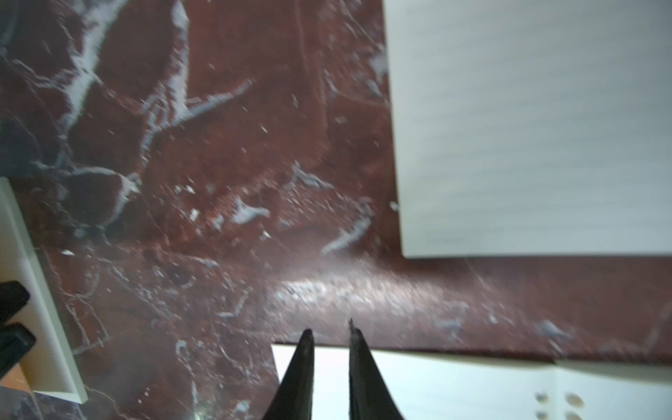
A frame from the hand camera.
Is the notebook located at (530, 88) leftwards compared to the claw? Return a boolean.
false
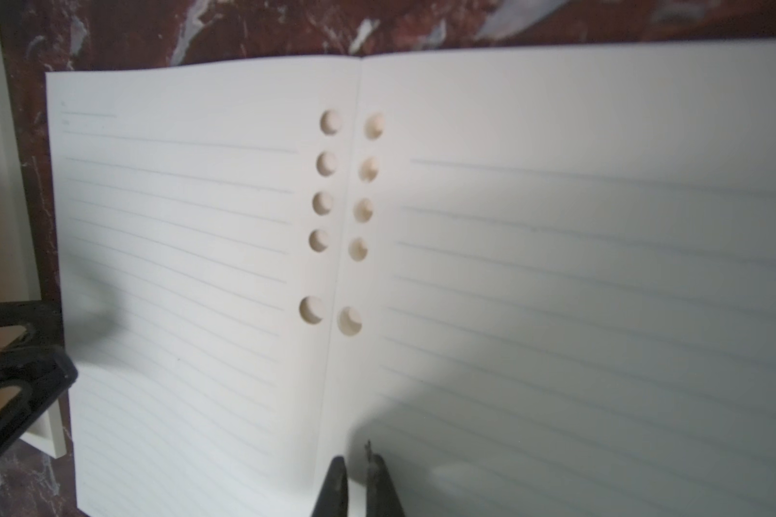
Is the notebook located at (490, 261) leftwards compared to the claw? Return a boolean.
false
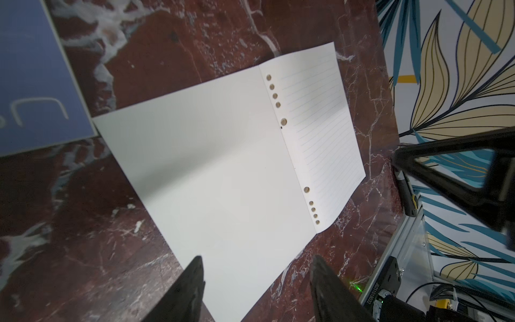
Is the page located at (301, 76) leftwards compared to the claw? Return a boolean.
false
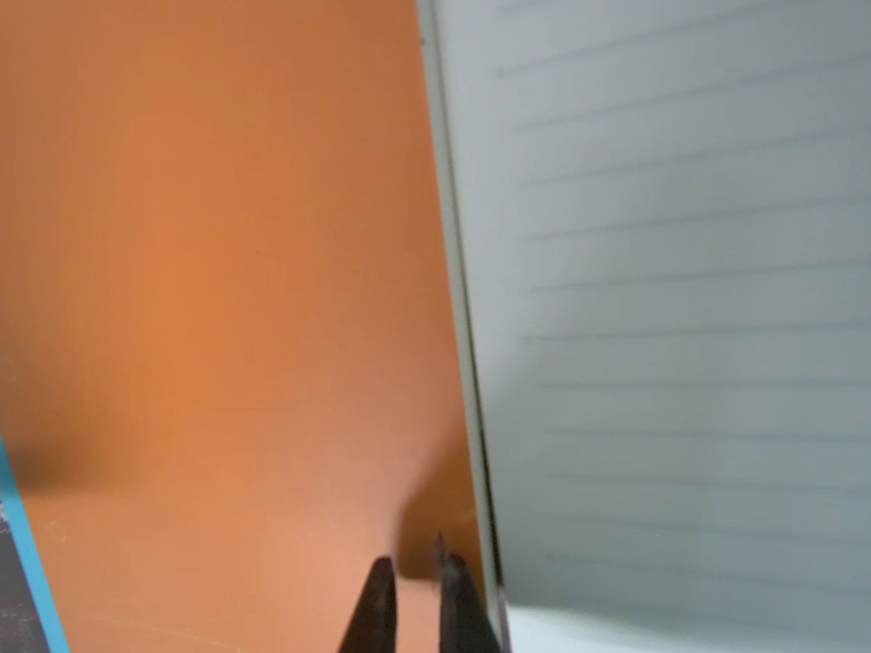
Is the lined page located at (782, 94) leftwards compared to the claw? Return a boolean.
false
